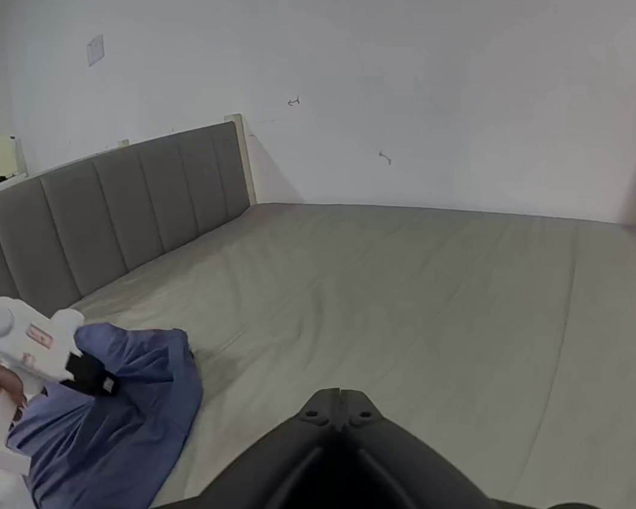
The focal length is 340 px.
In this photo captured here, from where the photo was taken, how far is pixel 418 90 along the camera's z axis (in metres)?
0.975

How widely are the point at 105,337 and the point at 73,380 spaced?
217 millimetres

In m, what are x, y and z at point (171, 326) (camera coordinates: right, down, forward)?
(-0.296, 0.144, 0.642)

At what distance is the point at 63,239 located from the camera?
743mm

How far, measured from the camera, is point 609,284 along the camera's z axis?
54.1 cm

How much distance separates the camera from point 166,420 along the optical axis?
16.10 inches

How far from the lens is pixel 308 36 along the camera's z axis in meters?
1.055

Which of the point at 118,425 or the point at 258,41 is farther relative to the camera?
the point at 258,41

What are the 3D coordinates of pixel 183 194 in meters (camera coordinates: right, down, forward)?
(-0.458, -0.203, 1.103)

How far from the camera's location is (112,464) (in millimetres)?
341

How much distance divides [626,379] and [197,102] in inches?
66.47

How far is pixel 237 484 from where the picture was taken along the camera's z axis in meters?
0.062

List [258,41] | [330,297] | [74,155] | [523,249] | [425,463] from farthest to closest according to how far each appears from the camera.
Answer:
[74,155] > [258,41] > [523,249] > [330,297] > [425,463]

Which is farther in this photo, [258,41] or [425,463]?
[258,41]

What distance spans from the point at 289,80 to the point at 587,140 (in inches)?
40.73

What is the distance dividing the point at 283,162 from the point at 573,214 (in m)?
1.072

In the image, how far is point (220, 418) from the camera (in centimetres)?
42.3

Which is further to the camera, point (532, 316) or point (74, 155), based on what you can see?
point (74, 155)

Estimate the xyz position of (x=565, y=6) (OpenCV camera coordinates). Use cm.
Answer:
(70.3, -71.8, 63.4)

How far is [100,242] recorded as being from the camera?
844 millimetres

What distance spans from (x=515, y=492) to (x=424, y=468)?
332 millimetres

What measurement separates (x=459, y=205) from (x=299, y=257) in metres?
0.579

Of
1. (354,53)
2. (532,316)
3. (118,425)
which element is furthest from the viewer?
(354,53)
